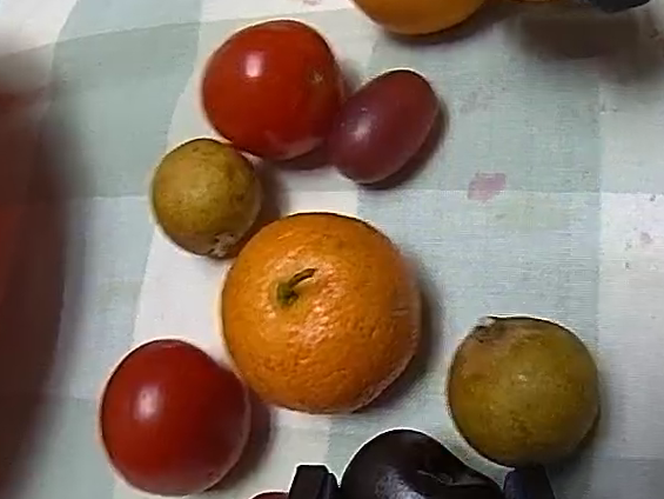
If the red oval fruit at (383, 125) tows the tomato at (173, 416) behind it, which way is the pair heading in the image, left or right?
right
Turning the photo upside down by flipping it top to bottom, on which side would the tomato at (173, 416) appear, left or right?
left
To make the brownish round fruit at (523, 390) bump the mandarin at (322, 313) by a sideways shove, should the shove go rightward or leftward, as the camera sees it?
leftward
If you cropped inward from the left edge of this photo, which would be cut off first, the red oval fruit at (383, 125) or the small brownish fruit at (205, 195)?
the small brownish fruit
